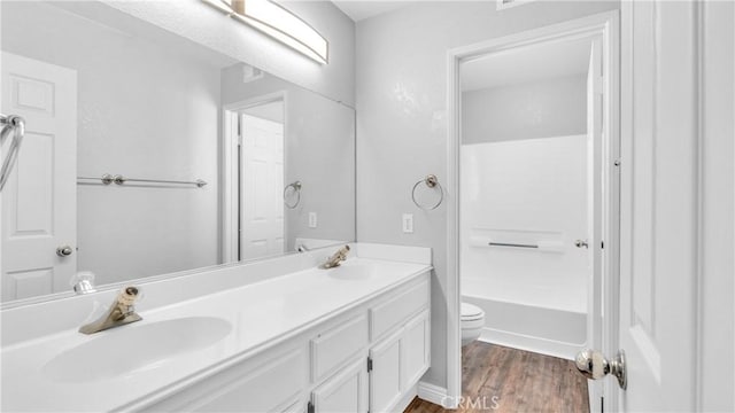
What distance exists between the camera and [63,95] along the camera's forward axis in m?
1.06

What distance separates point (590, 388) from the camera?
206 cm

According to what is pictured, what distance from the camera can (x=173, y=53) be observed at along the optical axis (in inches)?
54.1

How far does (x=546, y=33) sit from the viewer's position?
5.89 feet

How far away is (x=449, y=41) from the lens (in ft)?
6.76

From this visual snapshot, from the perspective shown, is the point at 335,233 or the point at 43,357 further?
the point at 335,233

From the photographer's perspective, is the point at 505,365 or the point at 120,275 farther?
the point at 505,365

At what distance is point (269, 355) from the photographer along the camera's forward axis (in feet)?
3.32

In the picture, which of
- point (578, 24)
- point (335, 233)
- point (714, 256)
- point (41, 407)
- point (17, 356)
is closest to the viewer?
point (714, 256)

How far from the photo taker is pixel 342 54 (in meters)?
2.31

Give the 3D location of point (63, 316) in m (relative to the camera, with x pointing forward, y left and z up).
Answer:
(1.03, 0.90, -0.32)

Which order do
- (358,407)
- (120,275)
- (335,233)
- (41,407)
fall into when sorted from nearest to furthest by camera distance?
1. (41,407)
2. (120,275)
3. (358,407)
4. (335,233)

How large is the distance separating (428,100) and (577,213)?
76.5 inches

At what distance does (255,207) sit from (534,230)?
2660 millimetres

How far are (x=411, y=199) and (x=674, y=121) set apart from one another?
5.91 ft

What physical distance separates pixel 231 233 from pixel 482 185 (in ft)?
8.82

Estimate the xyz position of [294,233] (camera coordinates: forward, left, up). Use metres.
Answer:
(1.97, 0.41, -0.15)

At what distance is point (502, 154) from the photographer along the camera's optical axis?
3.45 meters

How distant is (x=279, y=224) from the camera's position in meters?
1.89

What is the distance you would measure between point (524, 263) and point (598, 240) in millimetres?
1704

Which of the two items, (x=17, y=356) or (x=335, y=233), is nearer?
(x=17, y=356)

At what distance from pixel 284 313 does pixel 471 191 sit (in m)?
2.84

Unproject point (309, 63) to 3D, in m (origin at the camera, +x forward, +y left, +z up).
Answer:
(2.06, 0.34, 0.85)
